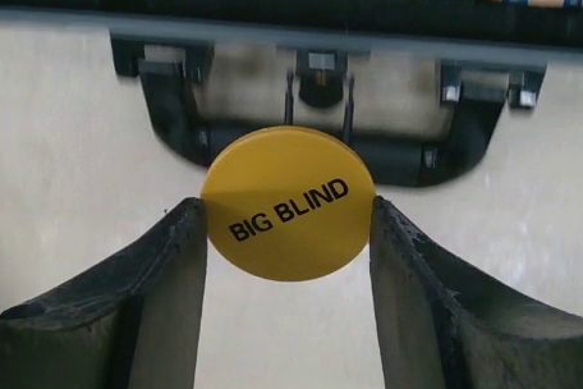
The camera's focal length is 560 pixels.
How wide is the yellow button located at 288,196 where the fingers would close on it?
A. 7.2 centimeters
B. 20.9 centimeters
C. 4.3 centimeters
D. 12.3 centimeters
=> C. 4.3 centimeters
